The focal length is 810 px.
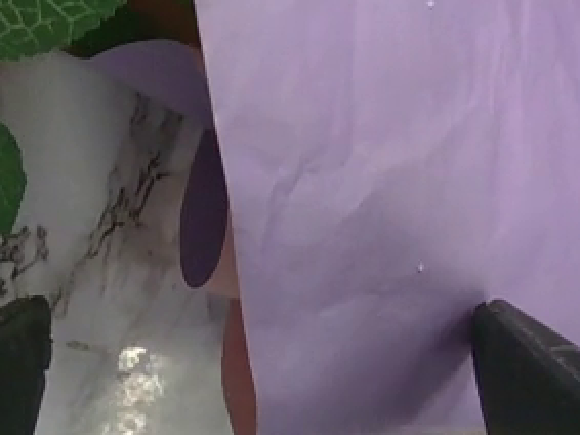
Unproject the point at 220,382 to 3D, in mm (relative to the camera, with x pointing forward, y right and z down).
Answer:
(220, -19, 45)

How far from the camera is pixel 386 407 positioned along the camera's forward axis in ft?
0.486

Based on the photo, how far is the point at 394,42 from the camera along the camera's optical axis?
0.127m

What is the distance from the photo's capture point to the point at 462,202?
14.1cm

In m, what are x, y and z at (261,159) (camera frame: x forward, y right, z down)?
(0.119, -0.004, -0.009)

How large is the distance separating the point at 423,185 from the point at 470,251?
0.018 m

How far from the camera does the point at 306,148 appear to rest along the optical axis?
0.122 metres

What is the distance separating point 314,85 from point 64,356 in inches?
4.45

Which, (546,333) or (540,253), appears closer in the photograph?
(546,333)

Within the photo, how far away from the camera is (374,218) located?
0.130 metres

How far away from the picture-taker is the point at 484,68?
0.140 meters

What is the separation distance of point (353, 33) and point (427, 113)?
2.0cm

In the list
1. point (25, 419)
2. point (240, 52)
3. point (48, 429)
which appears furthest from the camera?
point (48, 429)

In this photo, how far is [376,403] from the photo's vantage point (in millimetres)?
146

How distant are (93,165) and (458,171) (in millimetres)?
102

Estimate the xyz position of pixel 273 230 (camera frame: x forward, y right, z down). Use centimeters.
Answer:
(12.2, -0.2, 0.2)

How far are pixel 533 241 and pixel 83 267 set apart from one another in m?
0.110

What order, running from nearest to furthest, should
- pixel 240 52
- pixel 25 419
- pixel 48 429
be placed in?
pixel 240 52 → pixel 25 419 → pixel 48 429

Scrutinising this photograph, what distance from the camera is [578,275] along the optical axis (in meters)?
0.165

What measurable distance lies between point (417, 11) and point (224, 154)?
41 millimetres

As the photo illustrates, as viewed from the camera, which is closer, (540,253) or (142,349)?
(540,253)

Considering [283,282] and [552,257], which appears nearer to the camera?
[283,282]

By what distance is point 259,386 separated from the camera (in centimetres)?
13.0
